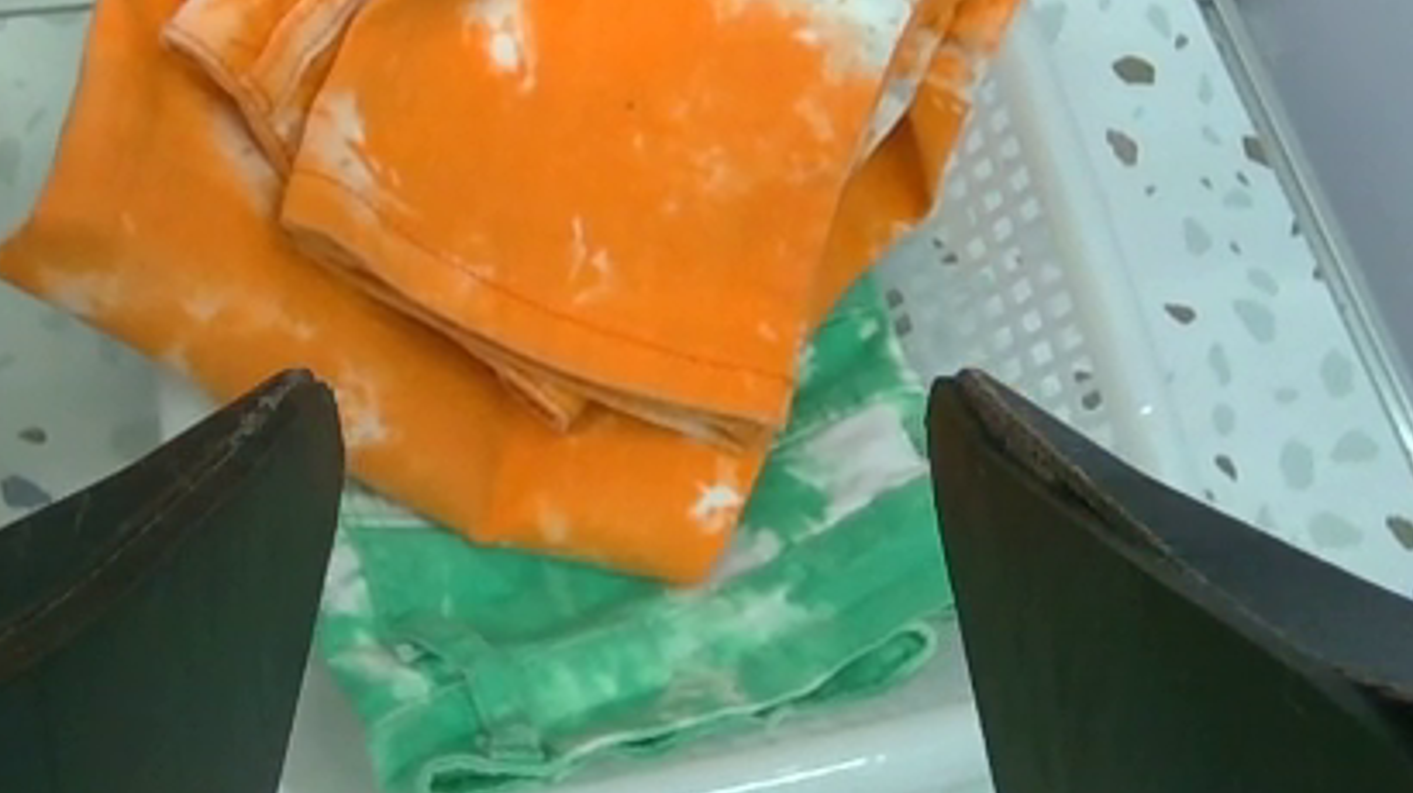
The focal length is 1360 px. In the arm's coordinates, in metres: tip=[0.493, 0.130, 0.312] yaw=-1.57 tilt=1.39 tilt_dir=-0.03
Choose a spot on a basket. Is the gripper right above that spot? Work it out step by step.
Basket: at (1028, 256)
Where the gripper would land: (491, 718)
Offset right in the image: about 0.157 m
Offset up in the image: about 0.142 m
Image right, in the arm's axes = (cos(yaw), sin(yaw)) = (cos(-1.57), sin(-1.57)) = (0.001, -1.000)
Image up, in the arm's axes = (-sin(yaw), cos(yaw)) = (1.000, 0.001)
Move = offset right * image right + offset up * image up = 0.157 * (0.001, -1.000) + 0.142 * (1.000, 0.001) = (0.142, -0.157) m
Goal = tip + move = (0.493, 0.130) + (0.142, -0.157) = (0.635, -0.027) m
Length of the move = sqrt(0.142^2 + (-0.157)^2) = 0.212 m
Lined up (within 0.02 m)? 0.212 >= 0.02, so no
